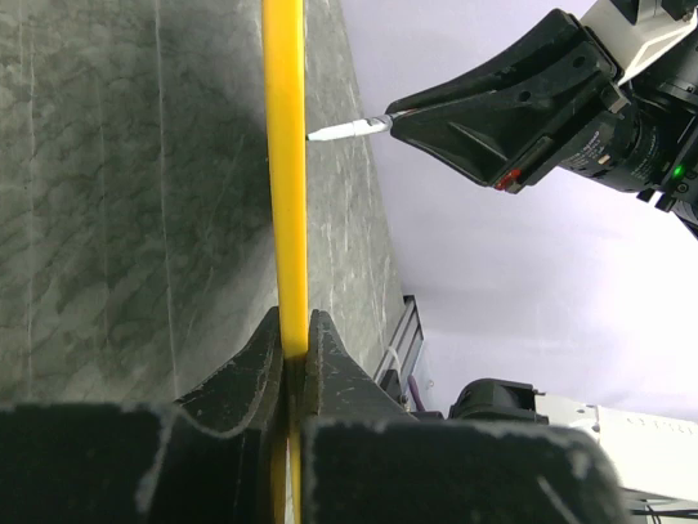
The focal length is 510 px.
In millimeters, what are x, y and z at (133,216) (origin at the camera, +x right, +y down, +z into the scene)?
(-100, -21, 229)

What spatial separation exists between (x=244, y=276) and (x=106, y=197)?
11.4cm

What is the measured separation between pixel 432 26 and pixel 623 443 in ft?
1.675

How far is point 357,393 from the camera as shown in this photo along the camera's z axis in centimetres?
8.5

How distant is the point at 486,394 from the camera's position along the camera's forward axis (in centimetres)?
46.0

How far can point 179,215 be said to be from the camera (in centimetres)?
26.2

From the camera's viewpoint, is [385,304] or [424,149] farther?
[385,304]

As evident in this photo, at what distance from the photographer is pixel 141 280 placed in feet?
0.751

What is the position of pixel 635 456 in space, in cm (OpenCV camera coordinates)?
(22.6, 15.4, 40.7)

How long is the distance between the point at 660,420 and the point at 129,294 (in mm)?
429

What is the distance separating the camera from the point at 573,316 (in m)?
0.717

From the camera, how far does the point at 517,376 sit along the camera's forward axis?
2.528 ft

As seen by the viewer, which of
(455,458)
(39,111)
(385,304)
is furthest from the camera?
(385,304)

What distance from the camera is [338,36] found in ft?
1.930

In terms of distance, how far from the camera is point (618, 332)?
2.336ft

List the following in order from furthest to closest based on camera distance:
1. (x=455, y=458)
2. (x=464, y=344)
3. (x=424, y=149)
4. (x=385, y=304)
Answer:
(x=464, y=344), (x=385, y=304), (x=424, y=149), (x=455, y=458)

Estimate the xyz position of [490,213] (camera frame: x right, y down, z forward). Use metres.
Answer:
(0.189, -0.066, 0.686)

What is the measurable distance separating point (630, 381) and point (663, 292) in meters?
0.142

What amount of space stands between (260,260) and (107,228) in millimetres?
134

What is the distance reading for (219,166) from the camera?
1.004 ft

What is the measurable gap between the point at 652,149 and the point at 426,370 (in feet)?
1.579

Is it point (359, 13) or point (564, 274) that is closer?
point (359, 13)

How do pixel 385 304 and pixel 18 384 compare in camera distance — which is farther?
pixel 385 304
